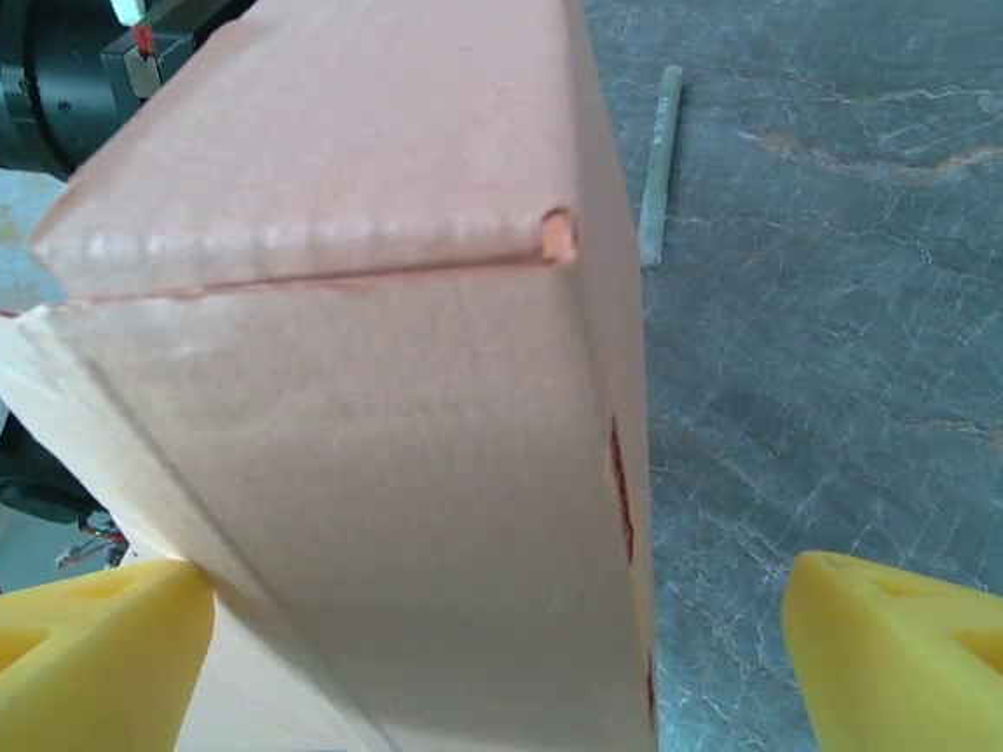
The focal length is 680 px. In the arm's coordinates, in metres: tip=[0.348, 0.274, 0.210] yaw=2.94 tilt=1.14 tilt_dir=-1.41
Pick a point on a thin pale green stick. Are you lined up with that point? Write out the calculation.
Thin pale green stick: pixel (663, 159)
Spot straight below the gripper: (496, 584)
Error right in the image ≈ -0.026 m, after correcting for the viewing angle (in raw pixels, the point is right of the landing spot)
Error up in the image ≈ 0.242 m
Image right, in the arm's axes = (cos(yaw), sin(yaw)) = (cos(2.94), sin(2.94)) = (-0.980, 0.200)
Image up, in the arm's axes = (-sin(yaw), cos(yaw)) = (-0.200, -0.980)
Move = error right · image right + error up · image up = -0.026 · (-0.980, 0.200) + 0.242 · (-0.200, -0.980) = (-0.023, -0.242) m
Target = tip + move = (0.348, 0.274) + (-0.023, -0.242) = (0.325, 0.032) m
Length of the move = √((-0.023)² + (-0.242)²) = 0.243 m
Lined up (within 0.02 m)? 0.243 ≥ 0.02, so no
